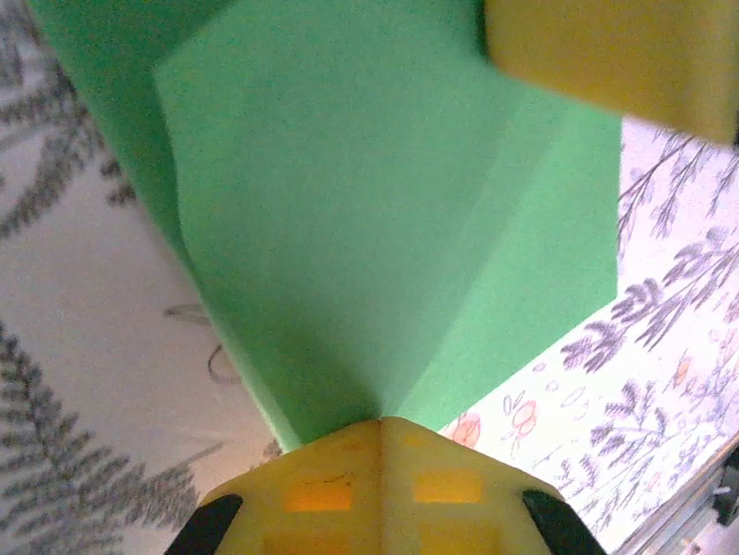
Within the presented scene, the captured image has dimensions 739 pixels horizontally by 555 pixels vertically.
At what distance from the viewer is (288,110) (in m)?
0.062

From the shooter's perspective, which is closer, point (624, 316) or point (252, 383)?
point (252, 383)

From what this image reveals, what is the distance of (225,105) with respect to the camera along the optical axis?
0.189ft

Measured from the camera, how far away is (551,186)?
0.097 metres

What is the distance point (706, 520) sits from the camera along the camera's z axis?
308 millimetres

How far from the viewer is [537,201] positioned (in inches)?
3.81

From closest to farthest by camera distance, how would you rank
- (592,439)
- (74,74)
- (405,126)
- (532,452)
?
1. (74,74)
2. (405,126)
3. (532,452)
4. (592,439)

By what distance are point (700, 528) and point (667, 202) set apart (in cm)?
29.9

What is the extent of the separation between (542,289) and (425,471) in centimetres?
5.7

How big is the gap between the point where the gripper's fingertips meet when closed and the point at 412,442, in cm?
1.6

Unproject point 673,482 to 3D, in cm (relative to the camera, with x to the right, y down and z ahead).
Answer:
(15.9, 10.8, 23.5)

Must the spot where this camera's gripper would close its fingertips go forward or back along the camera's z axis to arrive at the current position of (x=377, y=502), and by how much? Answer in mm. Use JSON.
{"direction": "back", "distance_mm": 33}

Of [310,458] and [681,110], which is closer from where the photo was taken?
[681,110]

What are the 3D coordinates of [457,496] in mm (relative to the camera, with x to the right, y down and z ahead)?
(14, 35, 72)

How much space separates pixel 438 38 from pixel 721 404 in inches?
10.02

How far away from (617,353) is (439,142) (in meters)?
0.106

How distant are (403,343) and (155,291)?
4.7 centimetres

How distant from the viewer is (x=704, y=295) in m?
0.167

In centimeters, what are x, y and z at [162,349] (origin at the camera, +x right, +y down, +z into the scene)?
(-3.0, 1.0, 6.4)

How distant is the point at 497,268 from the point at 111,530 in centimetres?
8.4

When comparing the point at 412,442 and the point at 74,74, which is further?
the point at 412,442

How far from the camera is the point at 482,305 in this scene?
0.099 meters

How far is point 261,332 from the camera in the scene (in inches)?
2.83

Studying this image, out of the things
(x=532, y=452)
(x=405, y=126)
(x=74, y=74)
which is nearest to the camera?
(x=74, y=74)

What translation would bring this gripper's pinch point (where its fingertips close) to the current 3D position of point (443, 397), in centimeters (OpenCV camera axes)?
(1.4, -0.7, 0.9)

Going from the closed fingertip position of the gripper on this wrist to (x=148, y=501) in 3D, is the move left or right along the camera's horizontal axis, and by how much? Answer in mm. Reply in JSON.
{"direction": "left", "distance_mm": 38}

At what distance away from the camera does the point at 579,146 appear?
97 millimetres
